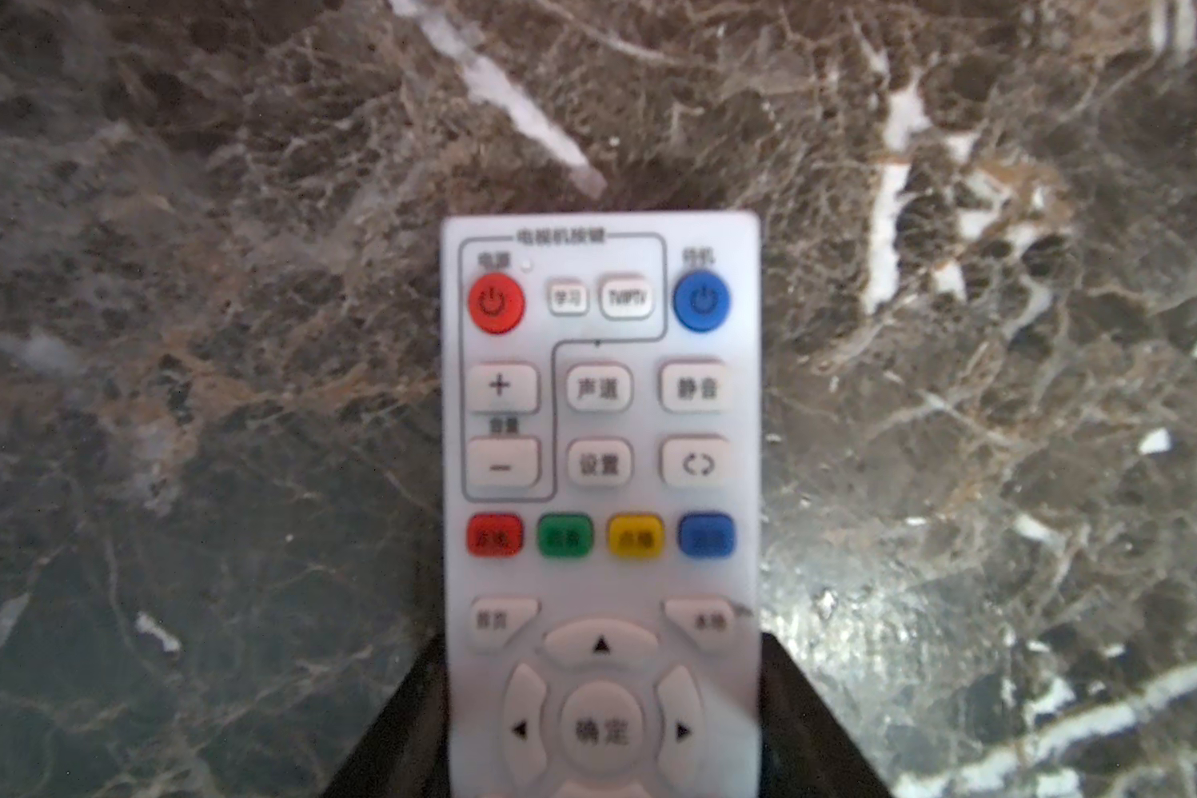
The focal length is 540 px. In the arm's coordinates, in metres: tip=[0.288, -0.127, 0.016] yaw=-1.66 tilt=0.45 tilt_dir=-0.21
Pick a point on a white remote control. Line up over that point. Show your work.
White remote control: pixel (598, 313)
Spot straight below the gripper: (597, 665)
Error right in the image ≈ 0.000 m
Error up in the image ≈ 0.057 m
Image right, in the arm's axes = (cos(yaw), sin(yaw)) = (cos(-1.66), sin(-1.66)) = (-0.089, -0.996)
Image up, in the arm's axes = (-sin(yaw), cos(yaw)) = (0.996, -0.089)
Move = error right × image right + error up × image up = 0.000 × (-0.089, -0.996) + 0.057 × (0.996, -0.089) = (0.057, -0.005) m
New position = tip + move = (0.288, -0.127) + (0.057, -0.005) = (0.345, -0.132) m
Distance to move = √(0.057² + (-0.005)²) = 0.057 m
Already lined up (within 0.02 m)? 0.057 ≥ 0.02, so no
